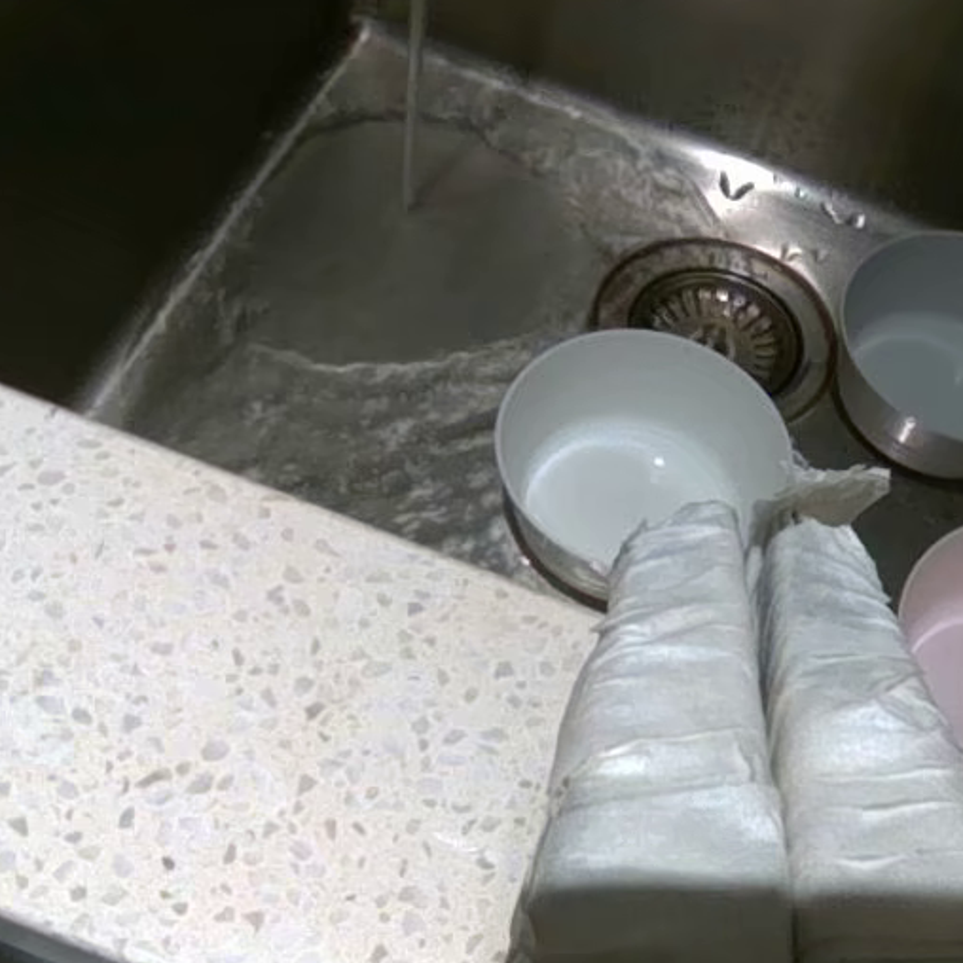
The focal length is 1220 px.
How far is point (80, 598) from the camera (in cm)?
23.2
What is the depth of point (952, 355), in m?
0.607
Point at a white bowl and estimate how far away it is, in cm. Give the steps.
Position in the image: (641, 433)
Opposite edges: (512, 505), (751, 380)
Apparent size = √((751 − 512)² + (505 − 380)²) = 270 px
Real size ≈ 11.9 cm
Distance from the camera = focal length × real size / apparent size = 1220 × 11.9 / 270 = 53.8 cm
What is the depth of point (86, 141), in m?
0.476
